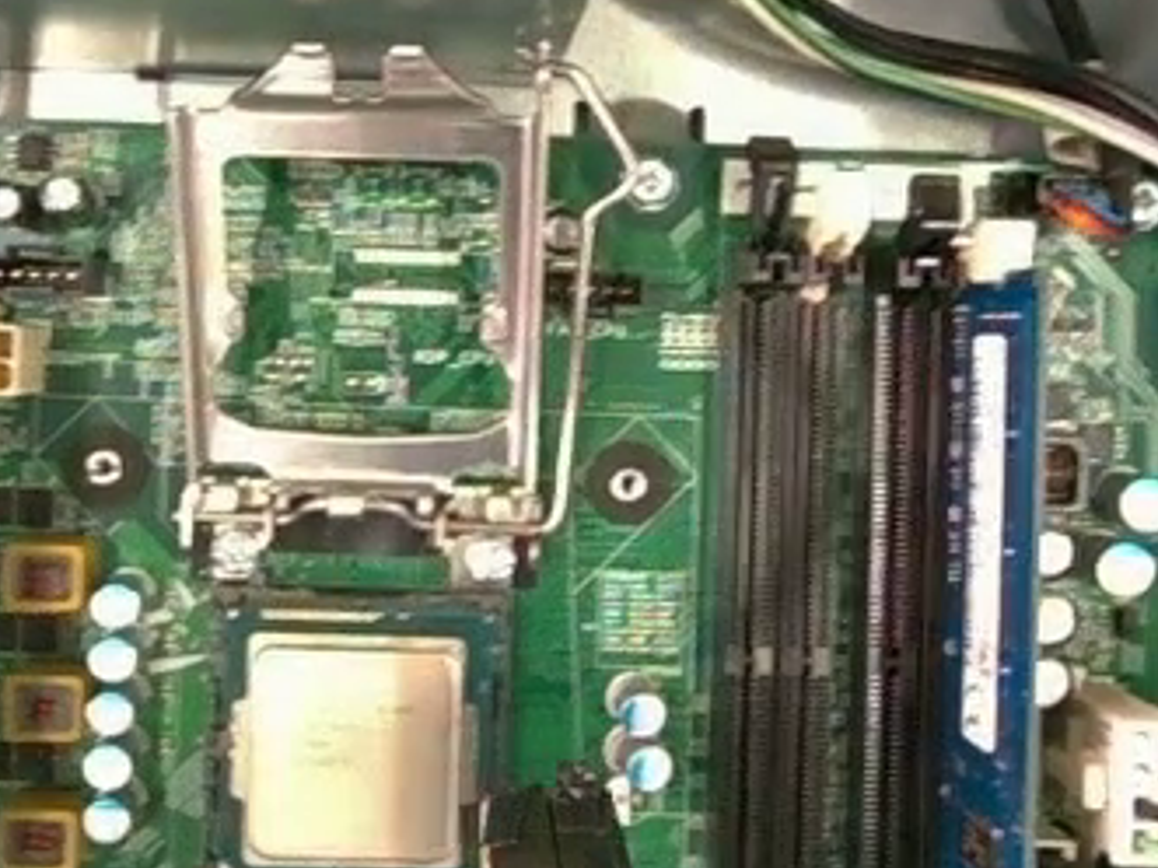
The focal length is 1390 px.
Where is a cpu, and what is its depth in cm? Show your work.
Position in the image: (358, 747)
Edges: (232, 752), (477, 752)
Size in the image = 477 - 232 = 245 px
Physical size ~ 3.4 cm
Depth = focal length * physical size / size in the image = 1390 * 3.4 / 245 = 19.3 cm
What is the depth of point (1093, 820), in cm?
18.5
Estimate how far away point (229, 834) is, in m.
0.194
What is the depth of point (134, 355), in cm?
20.1
